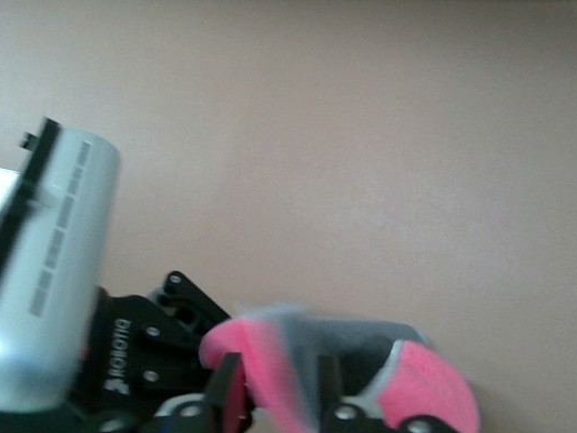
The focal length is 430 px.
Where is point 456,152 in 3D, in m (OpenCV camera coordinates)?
(0.182, -0.069, 0.456)

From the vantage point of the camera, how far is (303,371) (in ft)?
0.517

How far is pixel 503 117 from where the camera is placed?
443mm

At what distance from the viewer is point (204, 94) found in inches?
24.20

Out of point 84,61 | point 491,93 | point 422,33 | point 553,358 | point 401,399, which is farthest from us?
point 84,61

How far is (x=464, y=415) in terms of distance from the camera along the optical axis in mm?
160

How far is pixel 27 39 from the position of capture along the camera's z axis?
0.812 m

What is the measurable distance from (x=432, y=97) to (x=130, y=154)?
1.426 feet

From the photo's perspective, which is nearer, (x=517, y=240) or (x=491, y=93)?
(x=517, y=240)

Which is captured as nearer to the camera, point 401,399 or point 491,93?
point 401,399

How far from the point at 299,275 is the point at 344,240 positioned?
0.068 meters

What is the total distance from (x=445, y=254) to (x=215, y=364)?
314 millimetres

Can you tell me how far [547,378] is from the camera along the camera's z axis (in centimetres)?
38.1

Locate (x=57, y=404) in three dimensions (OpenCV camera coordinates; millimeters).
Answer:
(-75, 62, 142)

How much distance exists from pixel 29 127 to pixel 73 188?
70.9 cm

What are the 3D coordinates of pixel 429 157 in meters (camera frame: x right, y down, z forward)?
(0.156, -0.065, 0.467)

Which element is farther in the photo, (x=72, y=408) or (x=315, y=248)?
(x=315, y=248)

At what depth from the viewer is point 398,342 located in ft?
0.599

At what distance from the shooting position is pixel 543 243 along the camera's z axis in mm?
404

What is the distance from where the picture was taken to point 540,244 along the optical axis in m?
0.405

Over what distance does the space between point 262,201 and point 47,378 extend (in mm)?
417

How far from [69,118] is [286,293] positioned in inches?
19.24

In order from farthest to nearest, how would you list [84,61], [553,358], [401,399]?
[84,61] > [553,358] > [401,399]
